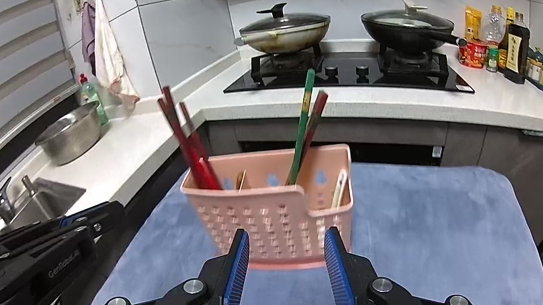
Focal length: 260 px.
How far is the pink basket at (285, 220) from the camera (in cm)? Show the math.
Real size ≈ 17.9 cm
Opposite edges: (199, 217), (353, 203)
Size in the image = √((353 - 199)² + (217 - 203)²) = 155 px
Distance from the camera = focal length · real size / size in the image = 260 · 17.9 / 155 = 30.0 cm
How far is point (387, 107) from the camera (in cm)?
58.0
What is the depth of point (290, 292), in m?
0.310
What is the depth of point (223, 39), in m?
1.050
